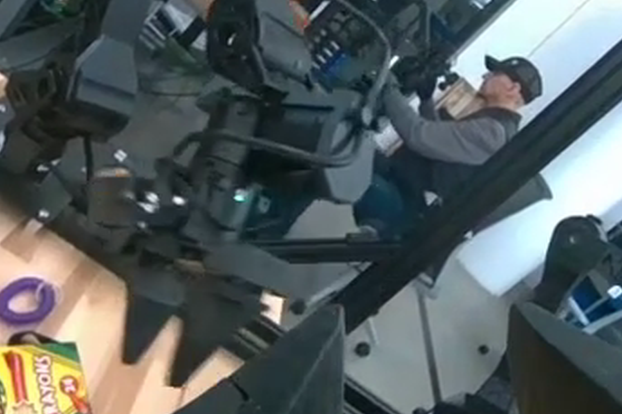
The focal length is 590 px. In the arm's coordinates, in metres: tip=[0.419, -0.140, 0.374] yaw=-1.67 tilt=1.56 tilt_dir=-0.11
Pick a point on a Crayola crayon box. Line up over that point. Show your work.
Crayola crayon box: pixel (8, 391)
Spot straight below the gripper: below the picture
Error right in the picture ≈ -0.054 m
Error up in the picture ≈ 0.255 m
Picture right, in the arm's axes = (cos(yaw), sin(yaw)) = (cos(-1.67), sin(-1.67)) = (-0.099, -0.995)
Picture up, in the arm's axes = (-sin(yaw), cos(yaw)) = (0.995, -0.099)
Move = error right × picture right + error up × picture up = -0.054 × (-0.099, -0.995) + 0.255 × (0.995, -0.099) = (0.259, 0.028) m
New position = tip + move = (0.419, -0.140) + (0.259, 0.028) = (0.678, -0.112) m
Length of the move = √(0.259² + 0.028²) = 0.261 m
Lined up before moving (within 0.02 m)? 0.261 ≥ 0.02, so no
